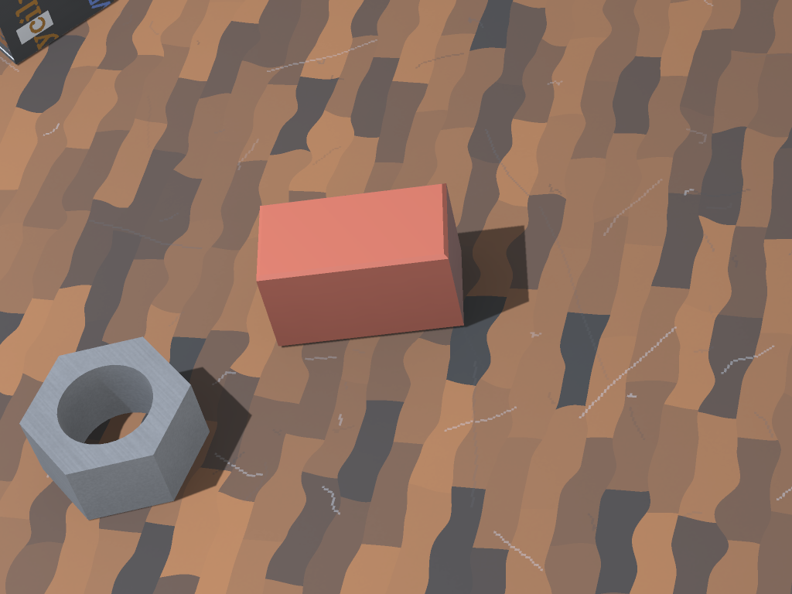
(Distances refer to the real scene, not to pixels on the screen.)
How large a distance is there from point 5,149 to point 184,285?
0.279 feet

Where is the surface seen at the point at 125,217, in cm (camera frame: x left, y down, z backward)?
(7.7, -2.3, -59.4)

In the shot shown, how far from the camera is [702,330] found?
0.53 metres

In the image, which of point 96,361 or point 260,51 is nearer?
point 96,361

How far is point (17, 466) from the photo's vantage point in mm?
543

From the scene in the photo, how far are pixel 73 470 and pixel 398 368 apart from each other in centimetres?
8.9

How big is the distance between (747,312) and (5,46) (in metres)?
0.25

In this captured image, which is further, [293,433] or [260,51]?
[260,51]

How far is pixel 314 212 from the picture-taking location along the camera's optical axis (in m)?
0.54

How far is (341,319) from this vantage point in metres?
0.54

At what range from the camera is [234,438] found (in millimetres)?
537

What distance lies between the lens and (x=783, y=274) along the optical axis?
540 mm

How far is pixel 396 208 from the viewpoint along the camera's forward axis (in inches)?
21.21

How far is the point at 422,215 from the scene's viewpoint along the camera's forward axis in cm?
53.6

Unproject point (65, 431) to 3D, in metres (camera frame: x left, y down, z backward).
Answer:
(0.084, 0.034, -0.530)
